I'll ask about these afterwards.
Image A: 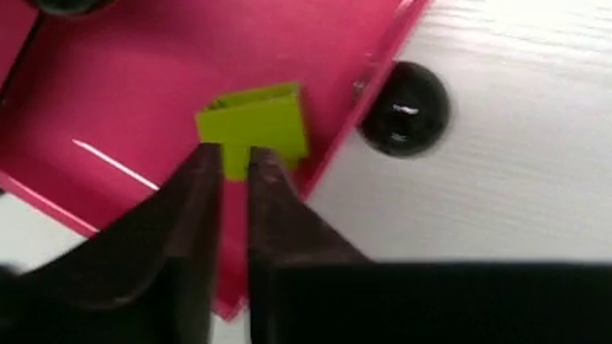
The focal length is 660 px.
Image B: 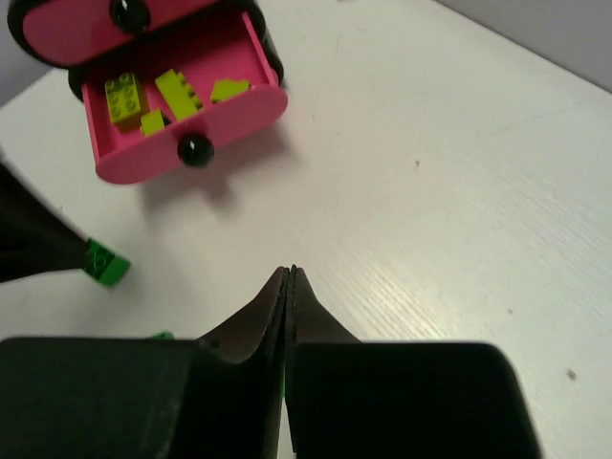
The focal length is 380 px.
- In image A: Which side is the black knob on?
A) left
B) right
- B
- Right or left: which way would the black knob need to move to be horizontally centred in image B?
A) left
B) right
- B
